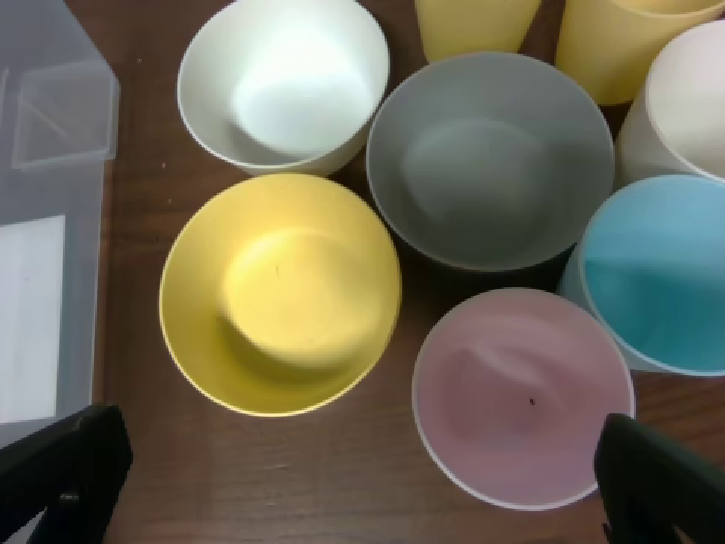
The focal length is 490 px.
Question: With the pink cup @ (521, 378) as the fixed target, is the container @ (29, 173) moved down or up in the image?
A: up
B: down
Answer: B

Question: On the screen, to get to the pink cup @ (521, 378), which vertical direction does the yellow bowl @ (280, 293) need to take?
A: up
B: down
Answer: B

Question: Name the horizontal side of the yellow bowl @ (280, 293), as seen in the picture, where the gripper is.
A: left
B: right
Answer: B

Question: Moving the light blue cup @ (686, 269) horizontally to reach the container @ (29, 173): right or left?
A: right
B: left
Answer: B

